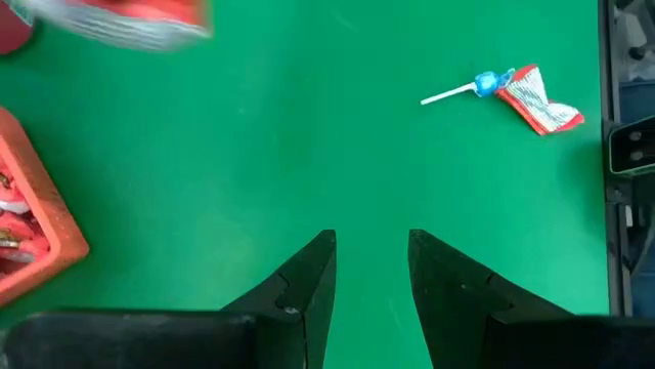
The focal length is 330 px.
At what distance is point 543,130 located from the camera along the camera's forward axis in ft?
0.975

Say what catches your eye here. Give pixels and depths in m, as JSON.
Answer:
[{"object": "red-and-white wrapped candy", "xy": [540, 103], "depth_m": 0.283}, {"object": "blue lollipop", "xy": [481, 84], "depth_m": 0.293}]

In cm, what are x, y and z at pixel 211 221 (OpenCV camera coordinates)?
(-9.1, 2.6, 25.4)

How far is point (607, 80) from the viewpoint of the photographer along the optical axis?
324 millimetres

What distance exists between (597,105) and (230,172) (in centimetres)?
34.6

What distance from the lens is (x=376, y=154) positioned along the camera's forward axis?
0.921ft

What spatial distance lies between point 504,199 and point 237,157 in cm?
22.6

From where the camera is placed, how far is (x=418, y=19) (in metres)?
0.319

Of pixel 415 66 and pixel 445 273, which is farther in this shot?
pixel 415 66

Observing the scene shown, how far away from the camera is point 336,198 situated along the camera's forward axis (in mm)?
268

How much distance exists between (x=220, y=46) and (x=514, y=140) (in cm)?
27.5

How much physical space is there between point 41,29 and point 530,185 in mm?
441

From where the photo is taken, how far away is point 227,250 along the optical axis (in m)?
0.250

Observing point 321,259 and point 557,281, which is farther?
point 557,281

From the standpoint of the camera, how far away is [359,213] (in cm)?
26.7

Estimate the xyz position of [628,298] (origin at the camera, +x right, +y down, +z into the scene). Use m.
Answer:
(0.246, 0.091, 0.271)

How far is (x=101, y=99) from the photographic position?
10.58 inches

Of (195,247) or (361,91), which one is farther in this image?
(361,91)
